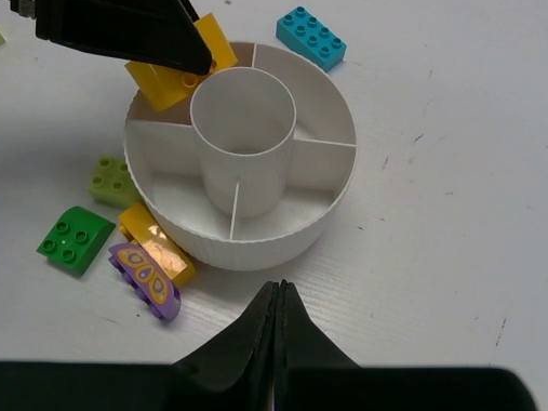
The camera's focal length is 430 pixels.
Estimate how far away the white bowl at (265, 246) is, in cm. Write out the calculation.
Actual size: about 12.4 cm
Opposite edges: (206, 79), (299, 253)
Apparent size = sqrt((299 - 206)^2 + (253 - 79)^2) = 197 px
Depth = focal length * actual size / apparent size = 430 * 12.4 / 197 = 27.1 cm
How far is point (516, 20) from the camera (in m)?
0.460
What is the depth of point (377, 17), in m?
0.438
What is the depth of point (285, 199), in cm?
32.5
